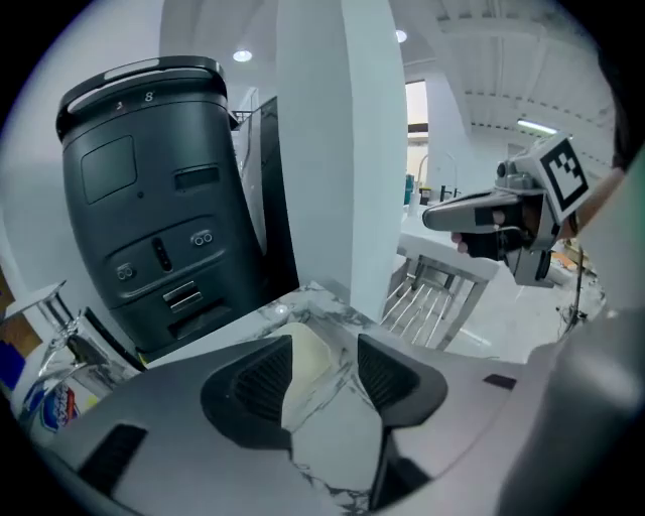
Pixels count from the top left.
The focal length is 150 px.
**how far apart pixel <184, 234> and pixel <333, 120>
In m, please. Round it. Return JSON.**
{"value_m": 0.42}

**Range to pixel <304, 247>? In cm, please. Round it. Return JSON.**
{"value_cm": 40}

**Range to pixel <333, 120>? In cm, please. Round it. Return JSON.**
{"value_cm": 19}

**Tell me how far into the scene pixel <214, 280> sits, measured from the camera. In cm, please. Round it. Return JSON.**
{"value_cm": 40}

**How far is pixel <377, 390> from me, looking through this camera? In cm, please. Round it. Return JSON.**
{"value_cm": 7}

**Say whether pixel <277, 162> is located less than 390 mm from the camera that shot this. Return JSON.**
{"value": false}

